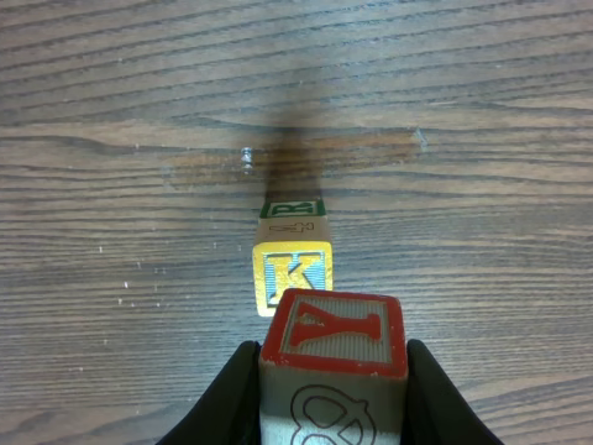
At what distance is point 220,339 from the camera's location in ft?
0.753

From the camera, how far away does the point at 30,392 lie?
24.1cm

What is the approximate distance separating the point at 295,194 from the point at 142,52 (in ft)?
0.313

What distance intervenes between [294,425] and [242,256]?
0.137 metres

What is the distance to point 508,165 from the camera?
19.8cm

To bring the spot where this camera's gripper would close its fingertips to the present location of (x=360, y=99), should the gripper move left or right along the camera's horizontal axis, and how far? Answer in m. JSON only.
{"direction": "right", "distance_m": 0.025}

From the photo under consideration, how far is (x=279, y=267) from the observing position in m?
0.147

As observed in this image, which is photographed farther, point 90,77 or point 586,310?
point 586,310

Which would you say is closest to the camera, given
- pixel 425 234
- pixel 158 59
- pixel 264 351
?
pixel 264 351

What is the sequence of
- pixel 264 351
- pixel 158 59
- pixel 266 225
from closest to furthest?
pixel 264 351 < pixel 266 225 < pixel 158 59

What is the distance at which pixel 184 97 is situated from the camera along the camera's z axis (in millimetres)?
191

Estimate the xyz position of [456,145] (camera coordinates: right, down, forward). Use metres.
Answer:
(0.080, -0.039, 0.195)

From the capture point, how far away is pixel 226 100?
0.628ft

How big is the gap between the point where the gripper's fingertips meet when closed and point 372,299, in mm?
20

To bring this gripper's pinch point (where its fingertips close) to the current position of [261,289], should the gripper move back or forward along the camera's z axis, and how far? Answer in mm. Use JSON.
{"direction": "forward", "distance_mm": 55}

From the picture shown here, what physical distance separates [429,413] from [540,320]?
202mm

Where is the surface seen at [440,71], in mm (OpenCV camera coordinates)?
(68, -72, 185)

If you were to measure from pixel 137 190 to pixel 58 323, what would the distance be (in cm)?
9.1

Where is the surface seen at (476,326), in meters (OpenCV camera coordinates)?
(0.104, 0.061, 0.226)

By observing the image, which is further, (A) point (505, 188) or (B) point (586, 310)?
(B) point (586, 310)

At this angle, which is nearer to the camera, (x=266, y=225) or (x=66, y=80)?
(x=266, y=225)

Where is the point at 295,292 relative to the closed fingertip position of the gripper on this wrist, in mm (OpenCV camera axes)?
(-5, -17, 2)

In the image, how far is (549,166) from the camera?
19.7cm

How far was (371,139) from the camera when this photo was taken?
19.5 cm

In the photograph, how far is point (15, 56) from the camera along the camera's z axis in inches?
7.37

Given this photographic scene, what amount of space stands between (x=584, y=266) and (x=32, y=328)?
30.9cm

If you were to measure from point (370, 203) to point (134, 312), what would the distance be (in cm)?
14.1
